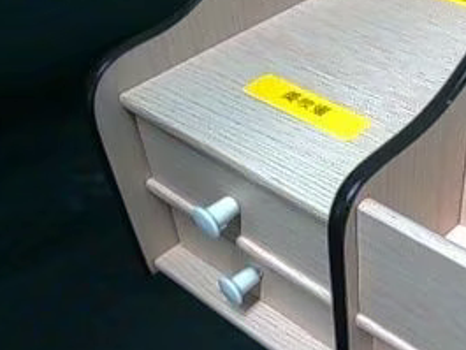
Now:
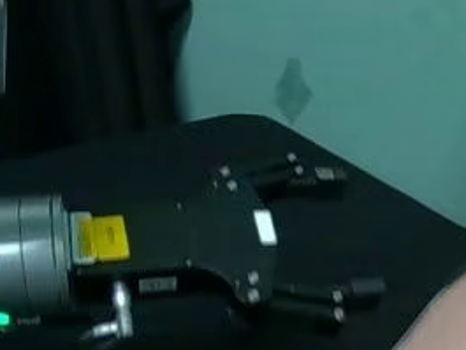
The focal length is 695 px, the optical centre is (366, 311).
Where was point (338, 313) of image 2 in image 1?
out of view
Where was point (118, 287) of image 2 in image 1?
out of view
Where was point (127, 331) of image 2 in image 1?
out of view
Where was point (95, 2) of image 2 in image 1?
out of view
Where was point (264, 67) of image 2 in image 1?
out of view
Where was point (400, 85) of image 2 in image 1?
out of view
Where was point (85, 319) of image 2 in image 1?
out of view
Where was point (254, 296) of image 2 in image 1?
out of view
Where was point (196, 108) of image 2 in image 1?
out of view
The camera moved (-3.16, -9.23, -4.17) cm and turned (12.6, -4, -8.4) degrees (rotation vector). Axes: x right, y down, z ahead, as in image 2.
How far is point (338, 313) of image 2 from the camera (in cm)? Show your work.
Match in image 1: out of view, so can't triangulate
Depth ≈ 33.7 cm
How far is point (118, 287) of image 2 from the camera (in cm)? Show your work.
Match in image 1: out of view, so can't triangulate
Depth ≈ 32.0 cm
